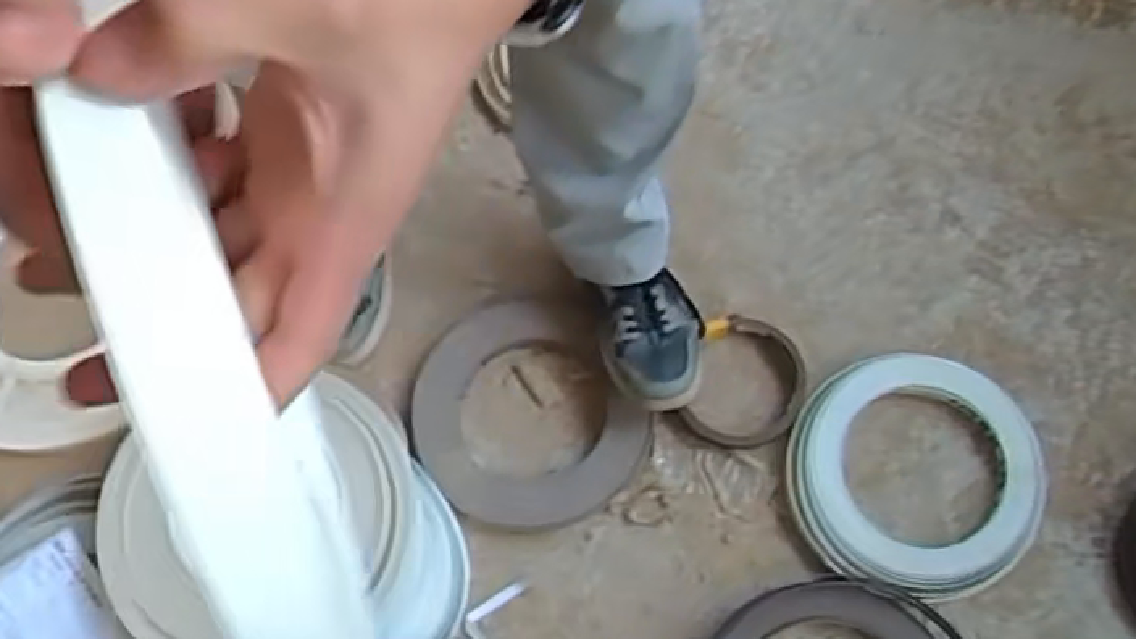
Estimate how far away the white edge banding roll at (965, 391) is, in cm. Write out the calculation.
Opposite edges: (785, 476), (1046, 476)
Actual span ≈ 27.4 cm
Span in pixels = 1046 - 785 = 261 px
Focal length ≈ 930 px
Distance from the camera = focal length × actual span / span in pixels = 930 × 27.4 / 261 = 97.6 cm
